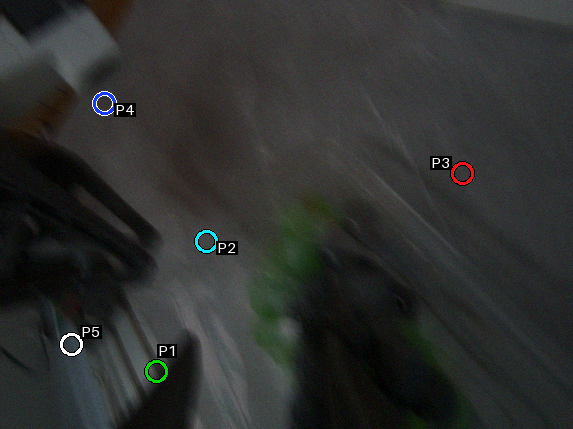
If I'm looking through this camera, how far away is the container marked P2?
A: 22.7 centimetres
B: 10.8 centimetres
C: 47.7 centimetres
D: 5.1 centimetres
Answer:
A
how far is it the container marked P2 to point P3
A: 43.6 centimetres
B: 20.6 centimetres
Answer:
B
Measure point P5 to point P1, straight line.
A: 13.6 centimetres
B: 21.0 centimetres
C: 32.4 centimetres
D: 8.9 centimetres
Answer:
A
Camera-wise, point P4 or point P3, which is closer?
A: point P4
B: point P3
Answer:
B
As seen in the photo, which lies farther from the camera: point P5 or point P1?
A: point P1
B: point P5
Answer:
B
